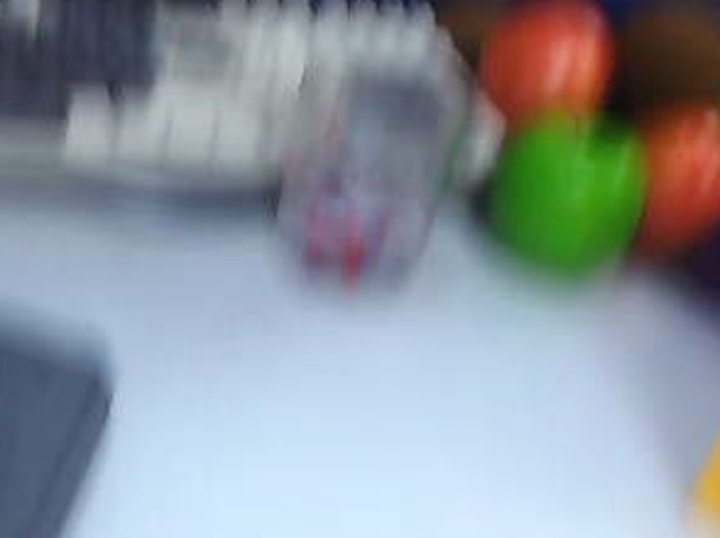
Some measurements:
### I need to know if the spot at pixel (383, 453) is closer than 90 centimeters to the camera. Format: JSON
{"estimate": true}

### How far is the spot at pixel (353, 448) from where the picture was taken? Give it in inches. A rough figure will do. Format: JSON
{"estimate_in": 17}

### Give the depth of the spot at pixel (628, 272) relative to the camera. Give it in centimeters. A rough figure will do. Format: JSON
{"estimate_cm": 62}

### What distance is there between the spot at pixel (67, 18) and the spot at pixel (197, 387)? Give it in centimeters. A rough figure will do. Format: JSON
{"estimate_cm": 24}

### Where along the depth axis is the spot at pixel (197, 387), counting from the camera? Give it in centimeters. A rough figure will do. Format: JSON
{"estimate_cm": 44}

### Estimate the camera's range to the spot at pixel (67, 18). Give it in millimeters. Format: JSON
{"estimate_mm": 585}

